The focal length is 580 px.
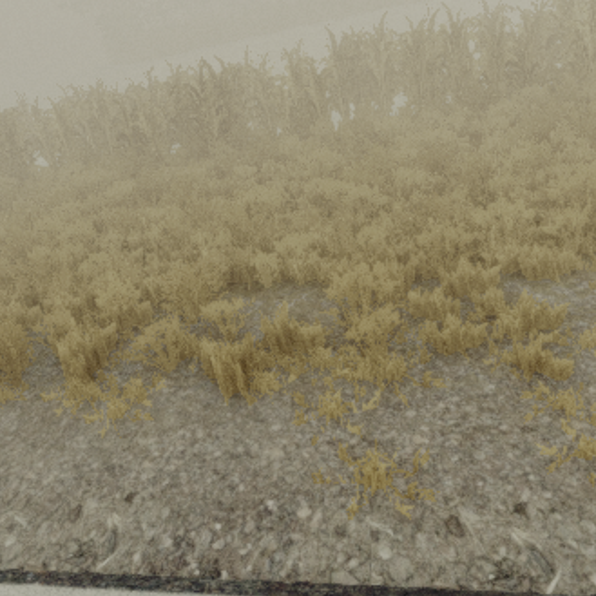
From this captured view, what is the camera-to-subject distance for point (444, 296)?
5.90 m

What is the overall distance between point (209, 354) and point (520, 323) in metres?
2.59

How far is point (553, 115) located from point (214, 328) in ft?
20.5

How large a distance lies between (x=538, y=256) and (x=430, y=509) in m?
3.02

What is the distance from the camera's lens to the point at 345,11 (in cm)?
3283

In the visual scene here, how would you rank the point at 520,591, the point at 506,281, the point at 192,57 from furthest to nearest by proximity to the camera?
the point at 192,57 → the point at 506,281 → the point at 520,591

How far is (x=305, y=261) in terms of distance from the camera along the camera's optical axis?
683cm

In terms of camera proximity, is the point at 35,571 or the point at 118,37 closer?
the point at 35,571

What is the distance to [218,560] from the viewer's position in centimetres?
360

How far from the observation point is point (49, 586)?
344 cm

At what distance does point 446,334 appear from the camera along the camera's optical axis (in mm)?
5002

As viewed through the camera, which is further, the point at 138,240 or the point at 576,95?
the point at 576,95

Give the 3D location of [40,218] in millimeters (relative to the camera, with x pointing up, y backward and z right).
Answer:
(1419, -9612, -4585)

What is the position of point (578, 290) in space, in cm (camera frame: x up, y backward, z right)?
(10, -563, 239)

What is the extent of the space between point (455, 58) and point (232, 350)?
28.6 feet

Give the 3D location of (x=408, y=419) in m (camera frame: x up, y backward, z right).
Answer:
(-0.86, -4.51, 0.76)

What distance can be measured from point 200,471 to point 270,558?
937 mm

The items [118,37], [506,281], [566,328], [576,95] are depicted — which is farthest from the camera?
[118,37]

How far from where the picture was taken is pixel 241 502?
158 inches

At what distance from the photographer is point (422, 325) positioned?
527 cm

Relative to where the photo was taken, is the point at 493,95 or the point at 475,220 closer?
the point at 475,220

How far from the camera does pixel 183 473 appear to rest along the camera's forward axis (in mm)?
4296
